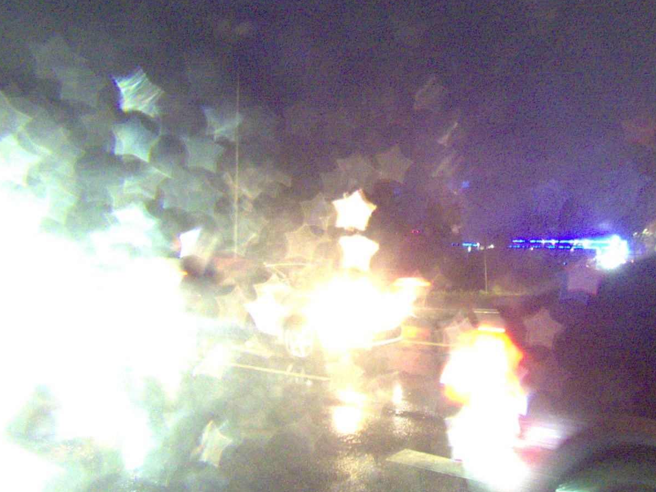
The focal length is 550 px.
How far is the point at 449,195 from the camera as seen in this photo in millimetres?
41455

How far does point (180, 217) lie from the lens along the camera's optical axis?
178ft

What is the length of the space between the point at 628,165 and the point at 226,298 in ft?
95.0

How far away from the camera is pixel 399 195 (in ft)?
144

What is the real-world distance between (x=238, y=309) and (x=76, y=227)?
185ft

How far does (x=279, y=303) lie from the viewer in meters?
8.12

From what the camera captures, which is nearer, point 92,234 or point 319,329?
point 319,329

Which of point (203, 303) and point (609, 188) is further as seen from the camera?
point (609, 188)

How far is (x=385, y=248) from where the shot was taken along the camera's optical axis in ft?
124

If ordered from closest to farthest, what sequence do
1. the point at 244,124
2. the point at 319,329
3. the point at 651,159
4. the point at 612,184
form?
the point at 244,124 < the point at 319,329 < the point at 651,159 < the point at 612,184

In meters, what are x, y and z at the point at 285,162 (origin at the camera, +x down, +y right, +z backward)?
(-7.40, -3.84, -50.97)

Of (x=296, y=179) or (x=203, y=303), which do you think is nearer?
(x=203, y=303)

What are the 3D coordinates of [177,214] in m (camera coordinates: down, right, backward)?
(-3.05, -14.54, -55.71)

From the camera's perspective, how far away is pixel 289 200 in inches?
1978

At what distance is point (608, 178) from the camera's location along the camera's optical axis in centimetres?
3018

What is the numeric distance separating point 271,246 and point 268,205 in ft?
12.3

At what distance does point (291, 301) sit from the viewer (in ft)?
26.2

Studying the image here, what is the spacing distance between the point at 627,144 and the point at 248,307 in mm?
28522

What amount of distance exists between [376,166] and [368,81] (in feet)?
140

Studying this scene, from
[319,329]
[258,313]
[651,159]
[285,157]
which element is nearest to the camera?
[319,329]

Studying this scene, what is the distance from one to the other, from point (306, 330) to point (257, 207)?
42.1 meters

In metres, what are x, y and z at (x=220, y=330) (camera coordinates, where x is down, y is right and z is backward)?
(1.30, -1.71, -9.02)

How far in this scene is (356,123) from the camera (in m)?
2.16
